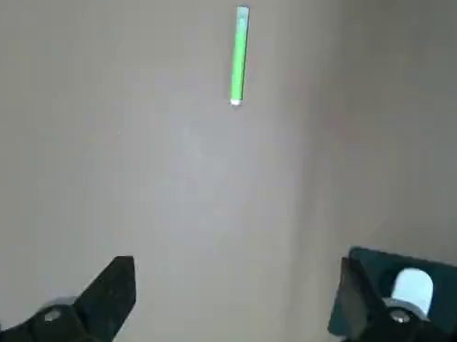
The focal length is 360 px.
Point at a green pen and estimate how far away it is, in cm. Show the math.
Location: (237, 71)
Endpoints: (235, 105), (243, 7)
Apparent span = √((243 − 235)² + (105 − 7)²) = 98 px
Actual span ≈ 13.6 cm
Depth = focal length × actual span / apparent span = 360 × 13.6 / 98 = 50.0 cm
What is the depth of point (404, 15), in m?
0.48
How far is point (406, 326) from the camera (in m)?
0.09
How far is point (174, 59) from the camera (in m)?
0.51
